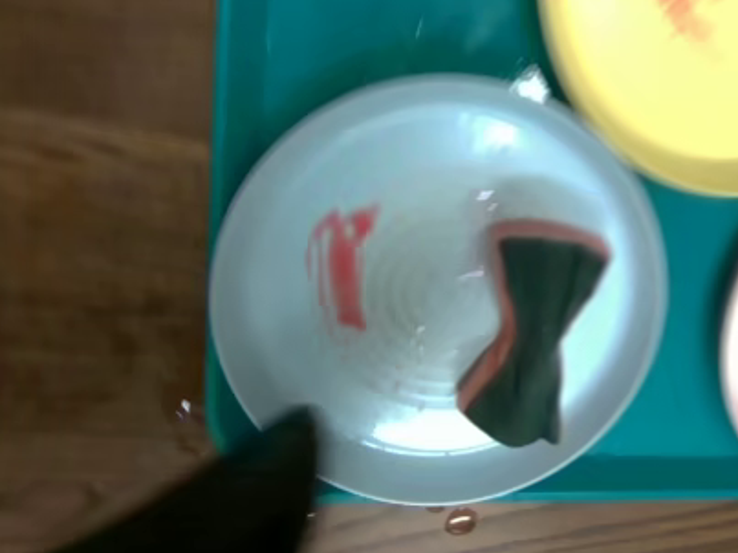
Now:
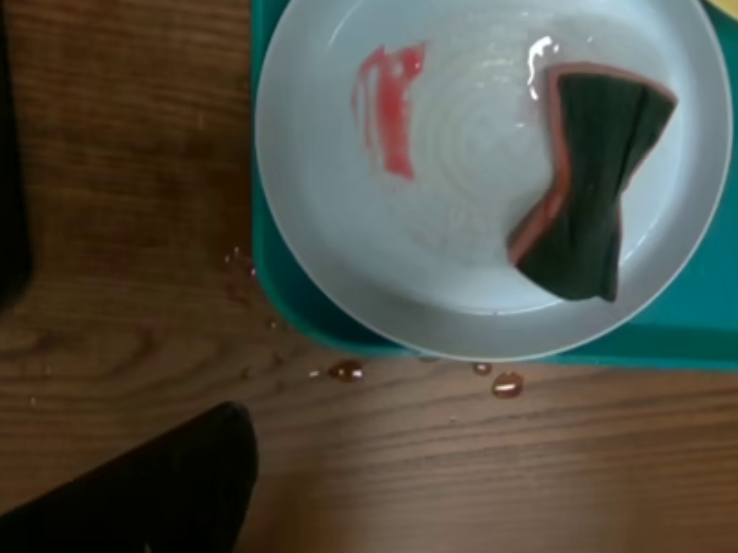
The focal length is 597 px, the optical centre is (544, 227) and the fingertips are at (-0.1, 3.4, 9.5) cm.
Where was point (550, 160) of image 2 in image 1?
[496, 308]
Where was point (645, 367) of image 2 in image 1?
[594, 501]
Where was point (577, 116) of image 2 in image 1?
[518, 272]
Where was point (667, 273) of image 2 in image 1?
[609, 412]
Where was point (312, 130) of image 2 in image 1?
[266, 289]
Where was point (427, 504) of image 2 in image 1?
out of view
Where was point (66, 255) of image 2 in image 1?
[16, 415]
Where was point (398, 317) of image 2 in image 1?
[349, 464]
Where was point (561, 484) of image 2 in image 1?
out of view
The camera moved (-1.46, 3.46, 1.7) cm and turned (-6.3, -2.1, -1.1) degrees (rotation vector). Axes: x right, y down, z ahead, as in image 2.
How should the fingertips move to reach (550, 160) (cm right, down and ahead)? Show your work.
Match in image 1: (496, 308)
Lens distortion: small
Without the rotation = (496, 308) rotated by (6.3, 2.1, 1.1) degrees = (517, 241)
Disparity in y = 241 - 160 = 81 px
Pixels from centre = 241 - 227 = 14 px
Depth = (focal length * move down - pixels from centre * move ahead) / disparity = (597 * 3.46 - 14 * 1.7) / 81 = (2065.62 - 23.8) / 81 = 2041.82 / 81 = 25.2 cm
Right of the camera = (x - centre x) * depth / focal length = (550 - 544) * 25.2 / 597 = 0.3 cm
Down from the camera = (y - centre y) * depth / focal length = (160 - 227) * 25.2 / 597 = -2.8 cm
Offset = (right, down, depth) - fingertips = (0.3, -2.8, 25.2) - (-0.1, 3.4, 9.5) = (0.4, -6.2, 15.7) cm
Between the fingers? no
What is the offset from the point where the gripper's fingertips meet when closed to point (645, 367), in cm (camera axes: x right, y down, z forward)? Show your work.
Match in image 1: (594, 501)
Lens distortion: small
Without the rotation = (594, 501) rotated by (6.3, 2.1, 1.1) degrees = (609, 427)
Disparity in y = 427 - 367 = 60 px
Pixels from centre = 427 - 227 = 200 px
Depth = (focal length * move down - pixels from centre * move ahead) / disparity = (597 * 3.46 - 200 * 1.7) / 60 = (2065.62 - 340) / 60 = 1725.62 / 60 = 28.8 cm
Right of the camera = (x - centre x) * depth / focal length = (645 - 544) * 28.8 / 597 = 4.9 cm
Down from the camera = (y - centre y) * depth / focal length = (367 - 227) * 28.8 / 597 = 6.8 cm
Offset = (right, down, depth) - fingertips = (4.9, 6.8, 28.8) - (-0.1, 3.4, 9.5) = (5.0, 3.4, 19.3) cm
Between the fingers? no
